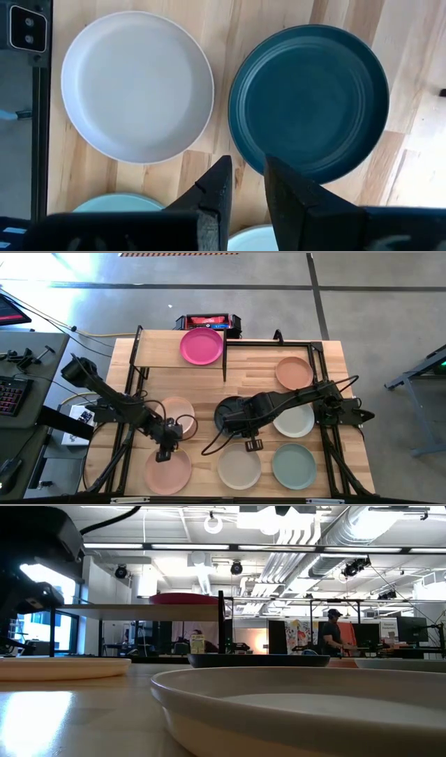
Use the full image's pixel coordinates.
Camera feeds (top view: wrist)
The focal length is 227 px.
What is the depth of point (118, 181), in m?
0.32
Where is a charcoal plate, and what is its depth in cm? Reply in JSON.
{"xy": [311, 101], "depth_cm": 29.8}
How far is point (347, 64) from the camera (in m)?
0.28
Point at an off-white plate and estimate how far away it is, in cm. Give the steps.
Pixel: (136, 88)
Edges: (61, 87), (213, 87)
Size in the image = 213 − 61 = 152 px
True size ≈ 18.7 cm
Distance from the camera = focal length × true size / size in the image = 227 × 18.7 / 152 = 27.9 cm
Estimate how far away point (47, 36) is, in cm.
27.3
